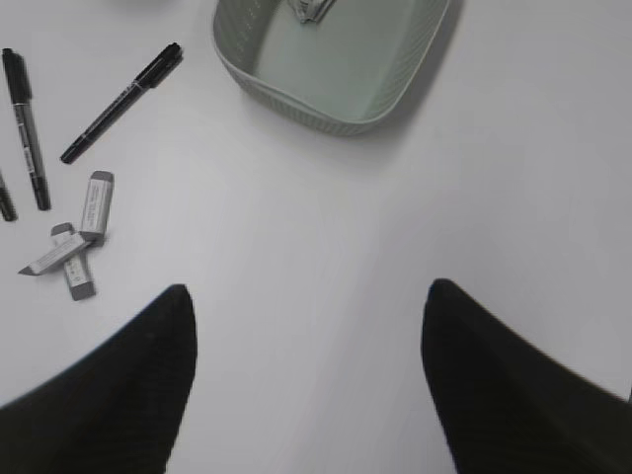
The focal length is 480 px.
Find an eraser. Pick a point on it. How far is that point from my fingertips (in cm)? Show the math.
Where the fingertips would meet: pixel (313, 320), depth: about 12.1 cm
Eraser: pixel (102, 180), depth: about 40.5 cm
Forward = object depth - fingertip depth = 40.5 - 12.1 = 28.4 cm
Right of the fingertips: about -17.8 cm
Down from the fingertips: about -5.7 cm
Total distance = sqrt(forward^2 + right^2 + down^2) = sqrt(28.4^2 + (-17.8)^2 + (-5.7)^2) = 34.0 cm
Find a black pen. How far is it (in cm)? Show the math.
Pixel: (168, 59)
Edge pixels: (65, 162), (180, 47)
Size in the image = sqrt((180 - 65)^2 + (162 - 47)^2) = 163 px
Real size: about 13.8 cm
Distance from the camera = focal length * real size / size in the image = 480 * 13.8 / 163 = 40.6 cm
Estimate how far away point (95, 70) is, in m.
0.42
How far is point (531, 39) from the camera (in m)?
0.45
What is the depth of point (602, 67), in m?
0.46
